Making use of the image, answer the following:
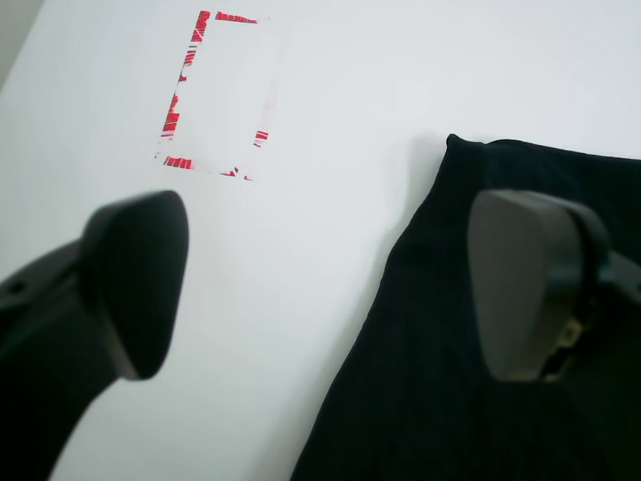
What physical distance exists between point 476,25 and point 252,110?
0.213m

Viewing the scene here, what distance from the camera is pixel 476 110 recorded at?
1.165ft

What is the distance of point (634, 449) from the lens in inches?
2.53

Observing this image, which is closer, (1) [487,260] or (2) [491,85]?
(1) [487,260]

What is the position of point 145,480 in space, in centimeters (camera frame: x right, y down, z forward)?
(-10.9, 15.0, 27.6)

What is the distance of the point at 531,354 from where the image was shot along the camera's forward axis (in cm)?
7.8

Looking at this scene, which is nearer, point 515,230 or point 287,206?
point 515,230

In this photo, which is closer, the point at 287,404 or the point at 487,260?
the point at 487,260

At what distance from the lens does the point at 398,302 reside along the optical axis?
0.303m

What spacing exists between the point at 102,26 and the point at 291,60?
171 millimetres

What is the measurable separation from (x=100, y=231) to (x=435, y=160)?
301 millimetres

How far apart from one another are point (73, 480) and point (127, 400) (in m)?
0.055

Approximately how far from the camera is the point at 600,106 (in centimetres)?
35.1

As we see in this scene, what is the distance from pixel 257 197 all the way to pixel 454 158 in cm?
15.5

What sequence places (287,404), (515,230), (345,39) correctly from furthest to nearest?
1. (345,39)
2. (287,404)
3. (515,230)

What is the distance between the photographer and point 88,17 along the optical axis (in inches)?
15.69

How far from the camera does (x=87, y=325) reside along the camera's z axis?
75 millimetres

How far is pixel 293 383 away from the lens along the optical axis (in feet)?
0.954

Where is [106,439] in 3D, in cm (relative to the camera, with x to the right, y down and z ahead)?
(-13.7, 12.8, 28.6)

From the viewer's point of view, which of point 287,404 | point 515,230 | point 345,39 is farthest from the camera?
point 345,39

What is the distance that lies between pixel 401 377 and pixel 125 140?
0.911 feet

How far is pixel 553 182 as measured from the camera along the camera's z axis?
1.080 ft

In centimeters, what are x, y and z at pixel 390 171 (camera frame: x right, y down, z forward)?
(5.5, -5.4, 34.1)
